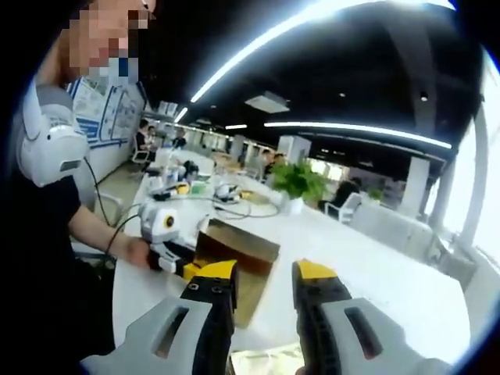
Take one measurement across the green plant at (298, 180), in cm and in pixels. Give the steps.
Physical size: about 19.3 cm
Edges: (298, 164), (299, 197)
Apparent size = sqrt((299 - 298)^2 + (197 - 164)^2) = 33 px
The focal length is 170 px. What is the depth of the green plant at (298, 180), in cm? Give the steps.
Distance from the camera = focal length * physical size / apparent size = 170 * 19.3 / 33 = 99.4 cm
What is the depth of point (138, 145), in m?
2.660
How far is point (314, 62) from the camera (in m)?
2.020
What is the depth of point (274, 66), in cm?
240.6
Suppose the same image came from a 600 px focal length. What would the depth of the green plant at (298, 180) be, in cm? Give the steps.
Distance from the camera = focal length * physical size / apparent size = 600 * 19.3 / 33 = 350.9 cm
